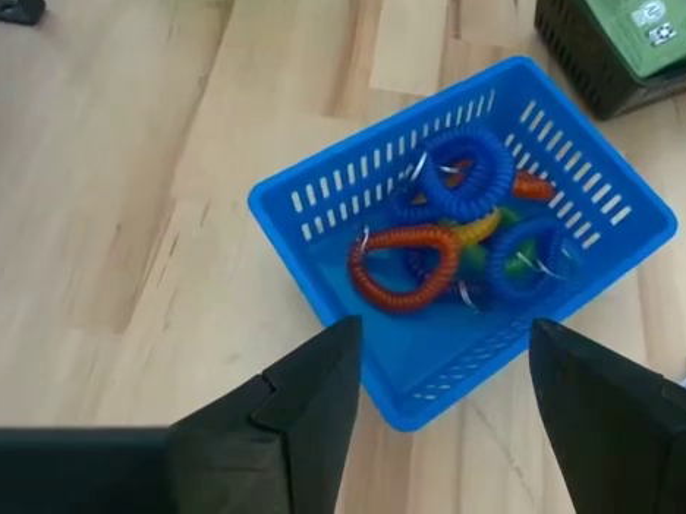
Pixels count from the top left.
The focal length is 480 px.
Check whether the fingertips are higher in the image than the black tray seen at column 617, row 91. No.
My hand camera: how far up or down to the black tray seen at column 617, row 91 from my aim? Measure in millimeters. Just 47 mm up.
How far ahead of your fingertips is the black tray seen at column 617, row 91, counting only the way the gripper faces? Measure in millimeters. Something like 183 mm.
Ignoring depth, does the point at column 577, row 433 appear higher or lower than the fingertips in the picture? In the picture, the point at column 577, row 433 appears lower than the fingertips.
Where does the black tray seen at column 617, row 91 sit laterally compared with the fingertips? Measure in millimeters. It comes to 104 mm right.
